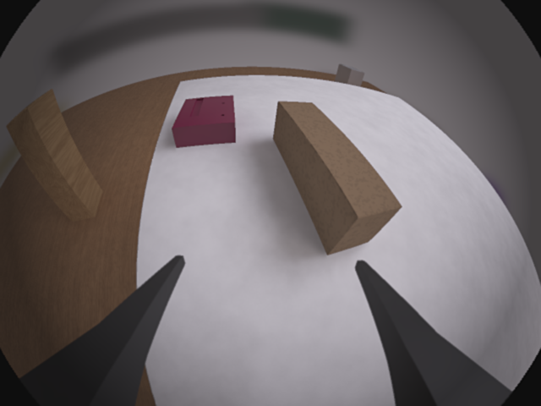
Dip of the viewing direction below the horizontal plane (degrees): 51°
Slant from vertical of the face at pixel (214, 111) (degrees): 90°
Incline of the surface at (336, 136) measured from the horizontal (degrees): 0°
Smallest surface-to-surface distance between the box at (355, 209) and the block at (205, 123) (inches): 2.2 inches
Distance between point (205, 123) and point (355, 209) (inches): 8.4 inches
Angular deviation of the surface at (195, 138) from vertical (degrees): 0°
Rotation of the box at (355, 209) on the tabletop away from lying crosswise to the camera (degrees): 75°
